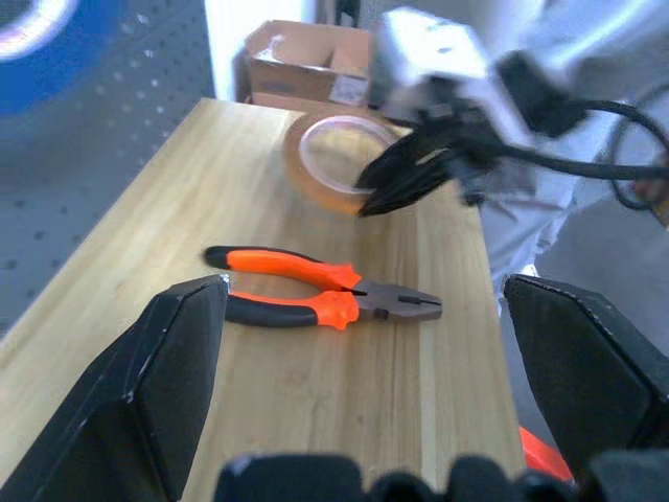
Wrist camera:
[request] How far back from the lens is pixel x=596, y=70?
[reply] Depth: 20.9 cm.
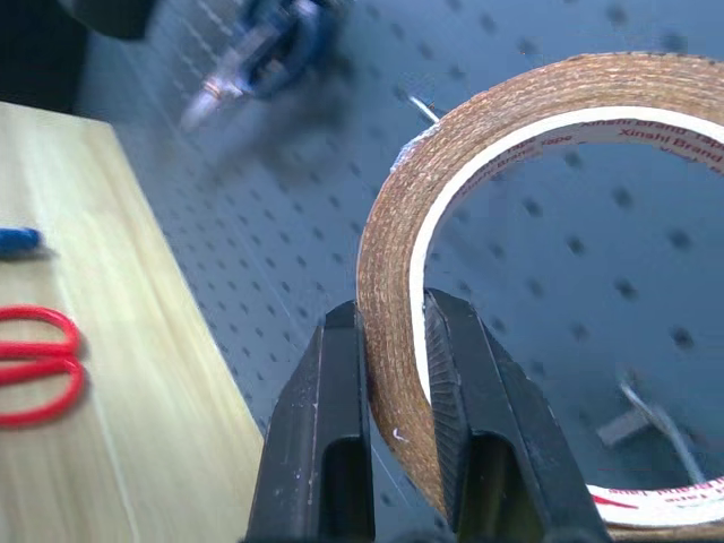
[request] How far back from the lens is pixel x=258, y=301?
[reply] Depth: 32.8 cm.
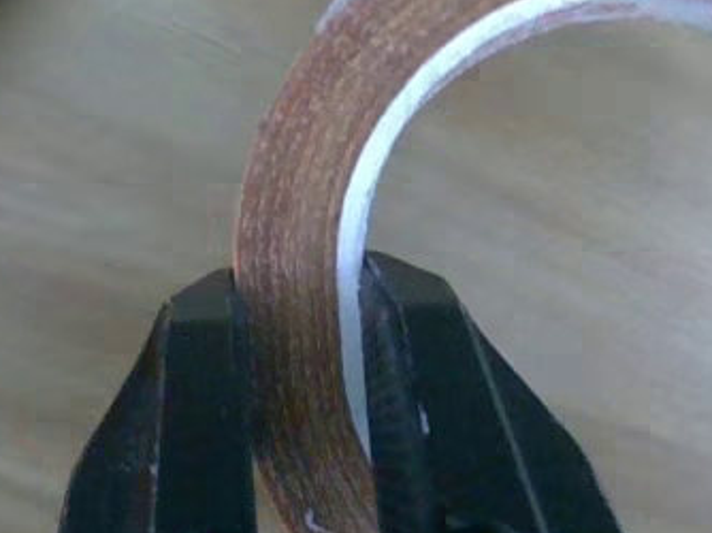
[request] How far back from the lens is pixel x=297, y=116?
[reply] Depth: 9.4 cm.
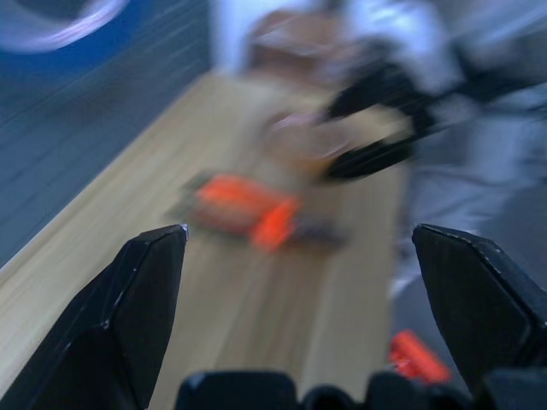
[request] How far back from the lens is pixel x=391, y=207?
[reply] Depth: 33.4 cm.
